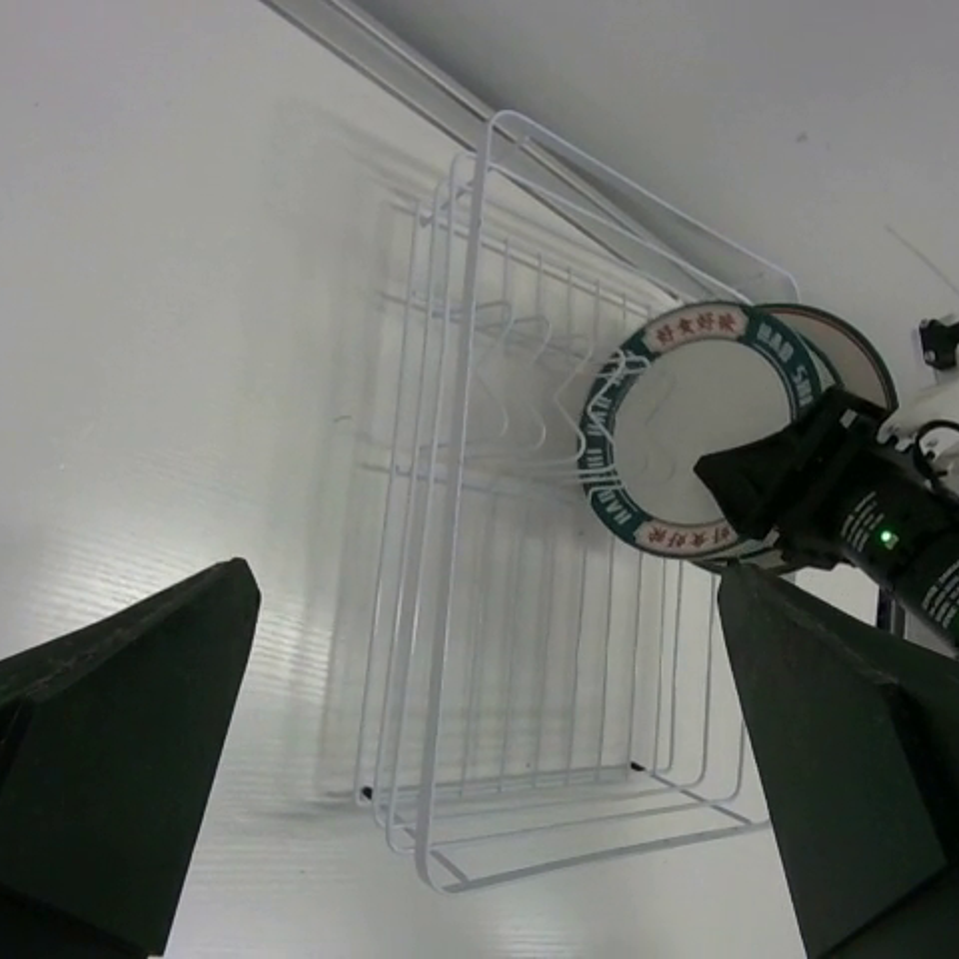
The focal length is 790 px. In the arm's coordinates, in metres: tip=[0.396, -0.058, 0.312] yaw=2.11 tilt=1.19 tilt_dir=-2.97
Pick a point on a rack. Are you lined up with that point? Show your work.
Rack: pixel (442, 400)
Spot straight below the gripper: (91, 608)
Offset right in the picture ≈ 0.200 m
Offset up in the picture ≈ 0.137 m
Picture right, in the arm's axes = (cos(yaw), sin(yaw)) = (cos(2.11), sin(2.11)) = (-0.513, 0.858)
Picture up, in the arm's axes = (-sin(yaw), cos(yaw)) = (-0.858, -0.513)
Move = offset right × picture right + offset up × picture up = 0.200 × (-0.513, 0.858) + 0.137 × (-0.858, -0.513) = (-0.220, 0.101) m
Goal = tip + move = (0.396, -0.058) + (-0.220, 0.101) = (0.176, 0.043) m
Distance to move = √((-0.220)² + 0.101²) = 0.242 m
Lined up (within 0.02 m)? 0.242 ≥ 0.02, so no
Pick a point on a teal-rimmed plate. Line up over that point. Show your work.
Teal-rimmed plate: pixel (670, 430)
Spot straight below the gripper: (91, 608)
Offset right in the picture ≈ 0.342 m
Offset up in the picture ≈ 0.123 m
Picture right, in the arm's axes = (cos(yaw), sin(yaw)) = (cos(2.11), sin(2.11)) = (-0.513, 0.858)
Picture up, in the arm's axes = (-sin(yaw), cos(yaw)) = (-0.858, -0.513)
Move = offset right × picture right + offset up × picture up = 0.342 × (-0.513, 0.858) + 0.123 × (-0.858, -0.513) = (-0.281, 0.230) m
Goal = tip + move = (0.396, -0.058) + (-0.281, 0.230) = (0.115, 0.172) m
Distance to move = √((-0.281)² + 0.230²) = 0.363 m
Lined up to begin with (within 0.02 m)? 0.363 ≥ 0.02, so no
